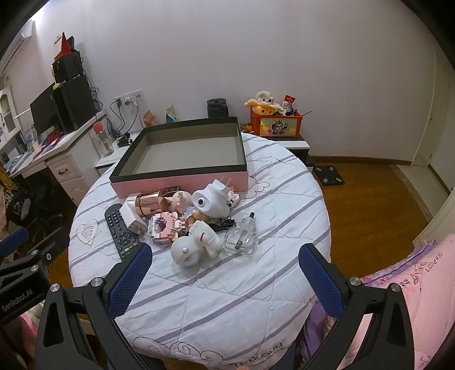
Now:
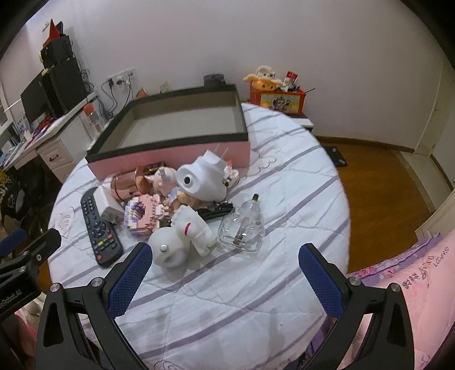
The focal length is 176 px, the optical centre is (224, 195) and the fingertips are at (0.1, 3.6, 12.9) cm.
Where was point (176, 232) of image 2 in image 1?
[193, 239]
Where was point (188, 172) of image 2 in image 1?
[201, 196]
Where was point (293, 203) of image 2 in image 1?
[281, 219]
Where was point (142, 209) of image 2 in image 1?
[164, 223]
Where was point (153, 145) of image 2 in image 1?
[170, 172]
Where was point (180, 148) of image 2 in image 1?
[192, 176]
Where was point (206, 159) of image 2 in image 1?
[215, 186]
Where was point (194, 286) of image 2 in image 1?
[205, 280]
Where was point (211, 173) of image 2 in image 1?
[219, 197]
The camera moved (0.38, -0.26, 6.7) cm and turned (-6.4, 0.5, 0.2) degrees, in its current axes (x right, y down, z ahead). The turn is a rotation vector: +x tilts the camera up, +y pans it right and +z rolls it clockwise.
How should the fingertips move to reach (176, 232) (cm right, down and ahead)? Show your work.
In image 1: (193, 239)
Lens distortion: too large to triangulate
Estimated depth ≈ 16.0 cm
Right of the camera ≈ -4.5 cm
Down from the camera ≈ 3.5 cm
Offset = (right, down, depth) - fingertips = (-4.5, 3.5, 16.0) - (0.1, 3.6, 12.9) = (-4.6, -0.1, 3.1) cm
If I closed now, would that point be between the fingertips? no
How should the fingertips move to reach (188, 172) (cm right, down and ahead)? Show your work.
In image 1: (201, 196)
Lens distortion: too large to triangulate
Estimated depth ≈ 19.0 cm
Right of the camera = (x - centre x) * depth / focal length = (188 - 224) * 19.0 / 176 = -3.9 cm
Down from the camera = (y - centre y) * depth / focal length = (172 - 195) * 19.0 / 176 = -2.5 cm
Offset = (right, down, depth) - fingertips = (-3.9, -2.5, 19.0) - (0.1, 3.6, 12.9) = (-4.0, -6.1, 6.1) cm
If I closed now, would that point be between the fingertips? no
